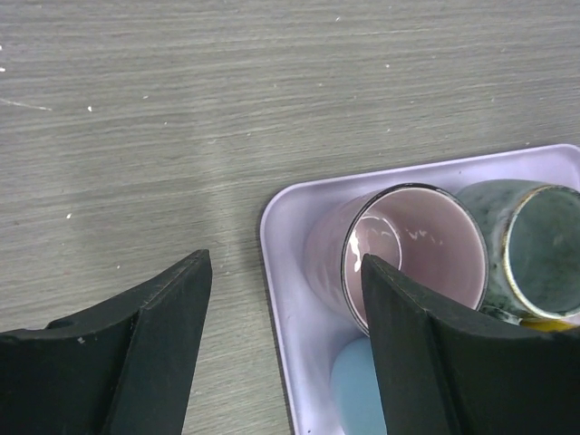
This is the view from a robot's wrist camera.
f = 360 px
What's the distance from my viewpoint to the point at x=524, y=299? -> about 7.9 in
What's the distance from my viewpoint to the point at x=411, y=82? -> about 11.5 in
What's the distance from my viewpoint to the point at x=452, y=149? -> about 11.7 in
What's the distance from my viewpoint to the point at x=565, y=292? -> about 9.0 in
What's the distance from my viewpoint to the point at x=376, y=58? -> about 11.2 in
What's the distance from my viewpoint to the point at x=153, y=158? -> about 9.6 in
